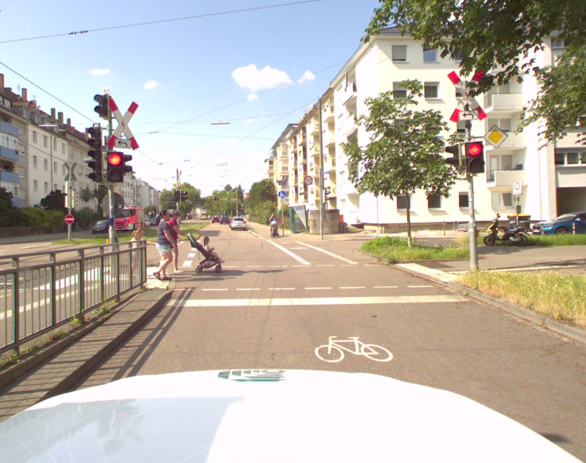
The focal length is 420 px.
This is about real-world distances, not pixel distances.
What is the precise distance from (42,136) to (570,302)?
6203cm

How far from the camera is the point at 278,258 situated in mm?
14732

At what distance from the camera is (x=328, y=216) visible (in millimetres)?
30028

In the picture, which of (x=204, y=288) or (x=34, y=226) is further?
(x=34, y=226)

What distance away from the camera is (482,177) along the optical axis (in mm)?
33088

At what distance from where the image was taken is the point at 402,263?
12730mm

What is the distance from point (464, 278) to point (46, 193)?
196 feet

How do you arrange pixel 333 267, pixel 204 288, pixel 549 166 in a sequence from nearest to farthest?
pixel 204 288 < pixel 333 267 < pixel 549 166

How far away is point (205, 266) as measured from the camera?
36.0ft

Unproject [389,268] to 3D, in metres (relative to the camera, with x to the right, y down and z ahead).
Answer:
(2.52, 0.97, 11.64)

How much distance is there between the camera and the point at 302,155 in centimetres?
5887

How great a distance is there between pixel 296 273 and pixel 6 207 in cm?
3599

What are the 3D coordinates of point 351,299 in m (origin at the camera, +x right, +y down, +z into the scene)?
(0.97, 1.15, 7.43)

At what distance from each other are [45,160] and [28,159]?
5.36m

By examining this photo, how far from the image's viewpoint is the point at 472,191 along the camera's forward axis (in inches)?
1307

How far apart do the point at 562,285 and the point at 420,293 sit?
2.08 meters

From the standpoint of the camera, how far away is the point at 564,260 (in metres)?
11.8

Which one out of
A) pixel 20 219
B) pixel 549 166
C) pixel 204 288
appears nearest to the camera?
pixel 204 288

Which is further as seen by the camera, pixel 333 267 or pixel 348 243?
pixel 348 243

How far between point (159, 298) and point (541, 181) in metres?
31.7

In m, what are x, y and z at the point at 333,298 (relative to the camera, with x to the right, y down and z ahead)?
(0.66, 1.15, 7.44)

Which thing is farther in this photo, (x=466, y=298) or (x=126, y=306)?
(x=466, y=298)

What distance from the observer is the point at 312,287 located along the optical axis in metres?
8.56
